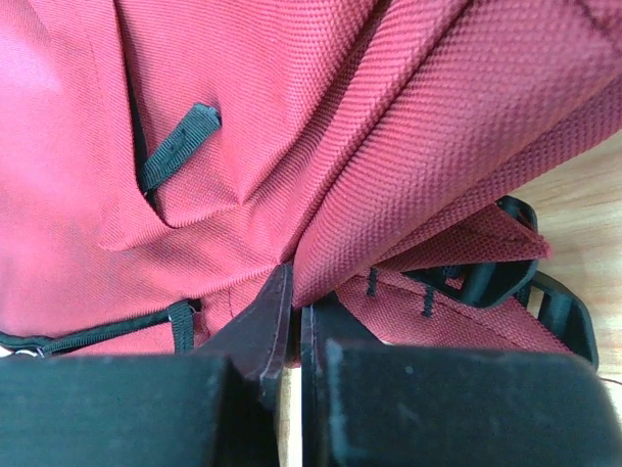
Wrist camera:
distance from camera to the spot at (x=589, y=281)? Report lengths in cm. 11.5
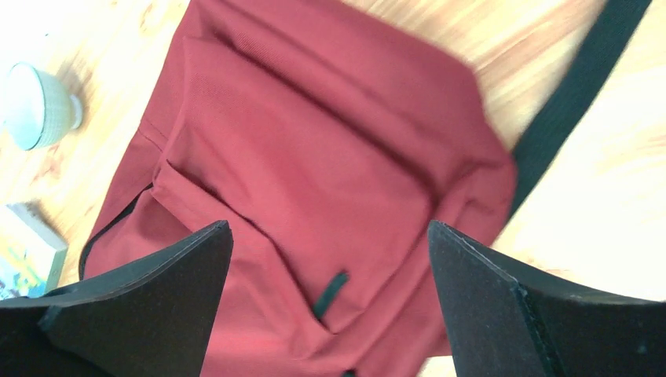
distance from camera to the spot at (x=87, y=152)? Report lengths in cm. 48.2
